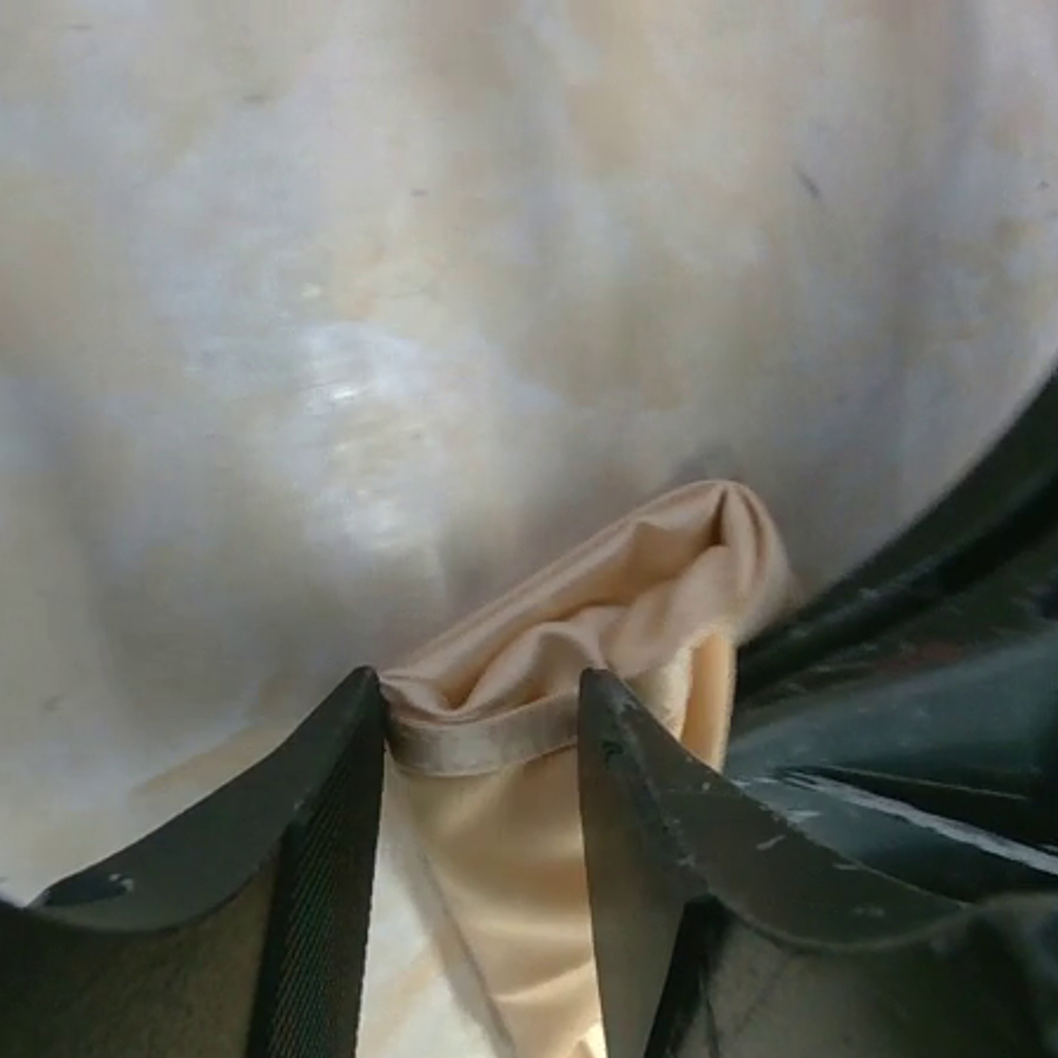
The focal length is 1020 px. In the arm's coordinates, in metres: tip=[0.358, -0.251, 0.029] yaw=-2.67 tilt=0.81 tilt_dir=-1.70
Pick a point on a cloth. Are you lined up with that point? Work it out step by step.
Cloth: pixel (644, 606)
Going straight down, the gripper lands at: (483, 697)
Gap right in the image ~ 0.024 m
Gap up in the image ~ 0.012 m
Image right, in the arm's axes = (cos(yaw), sin(yaw)) = (cos(-2.67), sin(-2.67)) = (-0.891, -0.454)
Image up, in the arm's axes = (-sin(yaw), cos(yaw)) = (0.454, -0.891)
Move = gap right * image right + gap up * image up = 0.024 * (-0.891, -0.454) + 0.012 * (0.454, -0.891) = (-0.016, -0.022) m
New position = tip + move = (0.358, -0.251) + (-0.016, -0.022) = (0.342, -0.273) m
Length of the move = sqrt((-0.016)**2 + (-0.022)**2) = 0.027 m
Lined up (within 0.02 m)? 0.027 >= 0.02, so no
